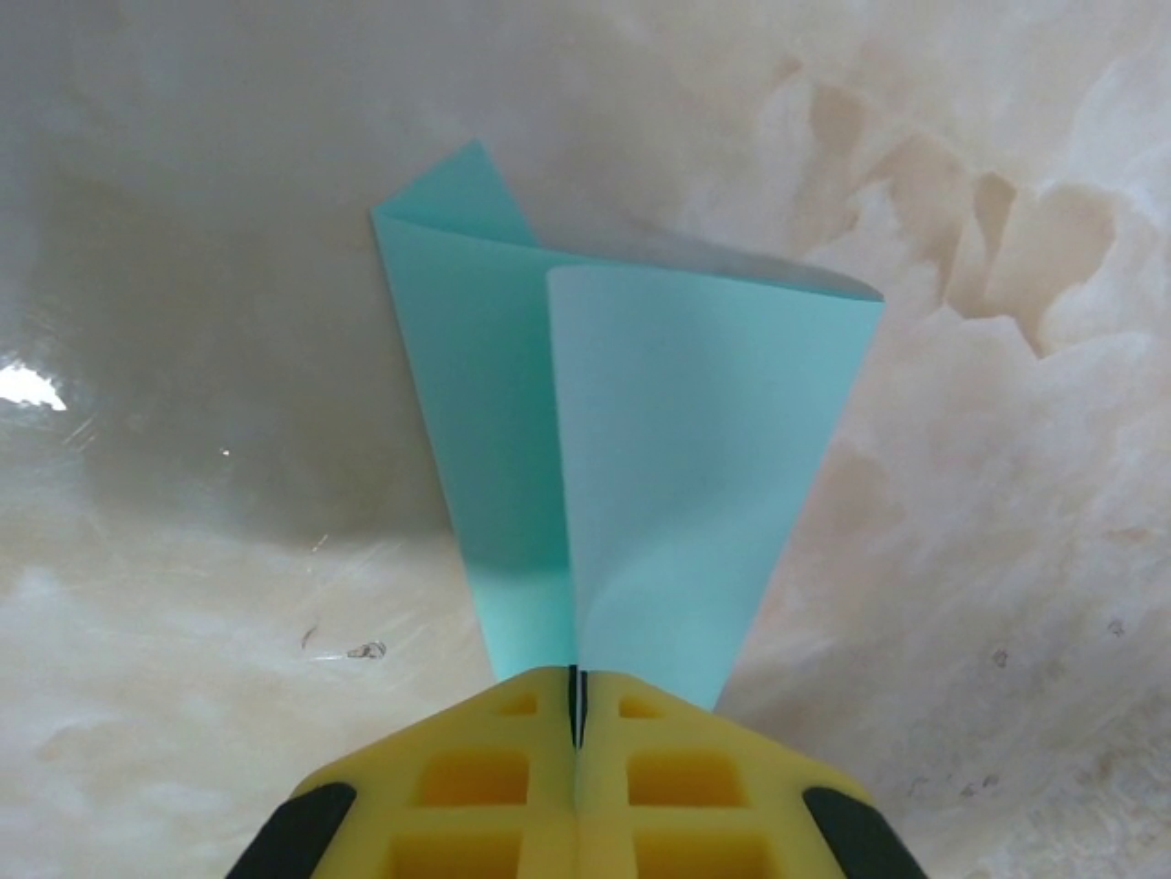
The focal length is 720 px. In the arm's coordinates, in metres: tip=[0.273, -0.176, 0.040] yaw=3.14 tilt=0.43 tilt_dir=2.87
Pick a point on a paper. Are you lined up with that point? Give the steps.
Paper: at (698, 389)
Spot straight below the gripper: (512, 580)
Offset right in the image ≈ 0.030 m
Offset up in the image ≈ 0.029 m
Image right, in the arm's axes = (cos(yaw), sin(yaw)) = (cos(3.14), sin(3.14)) = (-1.000, 0.002)
Image up, in the arm's axes = (-sin(yaw), cos(yaw)) = (-0.002, -1.000)
Move = offset right * image right + offset up * image up = 0.030 * (-1.000, 0.002) + 0.029 * (-0.002, -1.000) = (-0.030, -0.029) m
Goal = tip + move = (0.273, -0.176) + (-0.030, -0.029) = (0.243, -0.205) m
Distance to move = sqrt((-0.030)^2 + (-0.029)^2) = 0.042 m
Lined up (within 0.02 m)? 0.042 >= 0.02, so no
